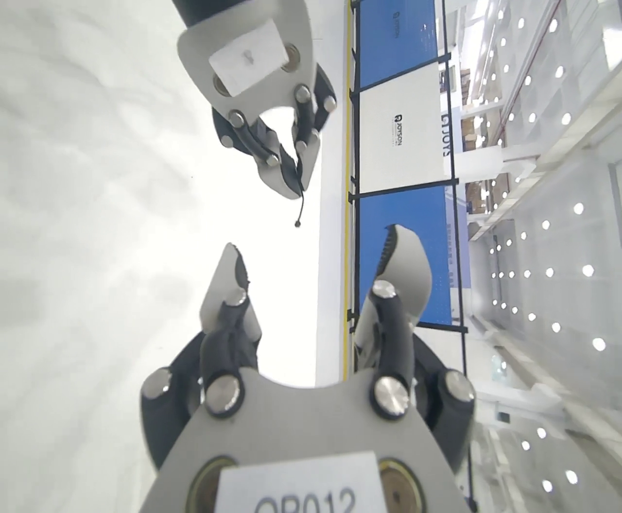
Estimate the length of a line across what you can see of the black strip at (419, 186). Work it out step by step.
Actual size ≈ 77.4 cm
Edge pixels: (354, 197), (458, 181)
Size in the image = √((458 − 354)² + (197 − 181)²) = 105 px
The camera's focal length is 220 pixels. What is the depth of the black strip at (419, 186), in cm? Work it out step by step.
Depth = focal length × actual size ÷ size in the image = 220 × 77.4 ÷ 105 = 162.2 cm
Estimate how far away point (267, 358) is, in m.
0.40
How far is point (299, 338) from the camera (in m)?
0.48
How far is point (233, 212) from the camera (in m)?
0.34
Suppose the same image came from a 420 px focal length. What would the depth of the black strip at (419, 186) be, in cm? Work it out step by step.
Depth = focal length × actual size ÷ size in the image = 420 × 77.4 ÷ 105 = 309.6 cm
